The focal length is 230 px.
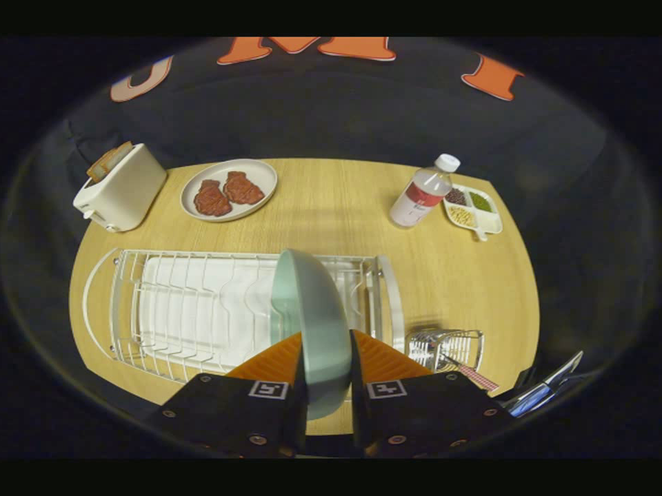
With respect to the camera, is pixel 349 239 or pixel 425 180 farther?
pixel 349 239

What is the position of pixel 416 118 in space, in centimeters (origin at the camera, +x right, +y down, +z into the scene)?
(19.1, -33.0, 39.3)

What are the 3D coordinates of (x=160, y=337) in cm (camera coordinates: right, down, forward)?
(-28.1, 16.7, 26.3)

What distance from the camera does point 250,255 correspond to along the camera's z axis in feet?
1.05

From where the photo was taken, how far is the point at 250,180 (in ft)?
1.36

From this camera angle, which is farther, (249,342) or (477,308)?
(477,308)

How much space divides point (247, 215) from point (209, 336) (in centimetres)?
24.6

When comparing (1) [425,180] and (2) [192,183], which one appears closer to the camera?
(1) [425,180]

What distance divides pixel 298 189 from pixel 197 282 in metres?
0.27

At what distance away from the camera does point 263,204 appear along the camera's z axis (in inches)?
15.30

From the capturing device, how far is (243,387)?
0.218ft

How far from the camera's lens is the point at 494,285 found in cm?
36.6

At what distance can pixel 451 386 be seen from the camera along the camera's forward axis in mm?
61

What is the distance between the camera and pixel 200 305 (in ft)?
0.98

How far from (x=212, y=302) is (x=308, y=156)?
1.412ft

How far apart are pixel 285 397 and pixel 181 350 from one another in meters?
0.32

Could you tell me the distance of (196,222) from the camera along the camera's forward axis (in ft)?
1.22
